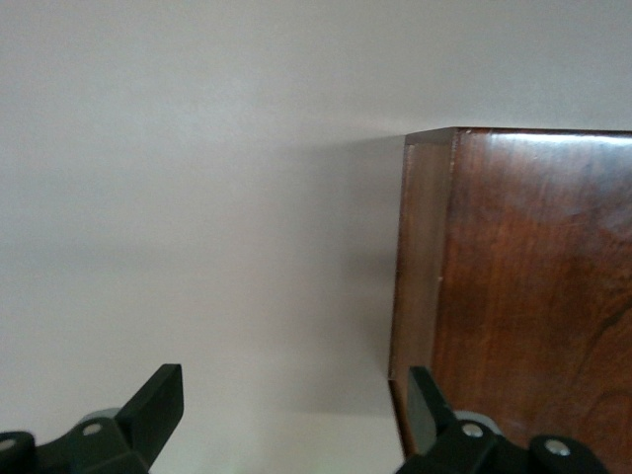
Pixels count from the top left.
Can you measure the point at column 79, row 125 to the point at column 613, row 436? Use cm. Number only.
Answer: 66.8
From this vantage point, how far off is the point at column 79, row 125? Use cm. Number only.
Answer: 49.6
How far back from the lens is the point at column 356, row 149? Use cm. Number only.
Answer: 48.4
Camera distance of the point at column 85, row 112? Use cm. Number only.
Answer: 49.2
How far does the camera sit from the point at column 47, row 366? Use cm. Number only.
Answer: 58.6
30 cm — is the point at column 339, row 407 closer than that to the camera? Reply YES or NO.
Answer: NO
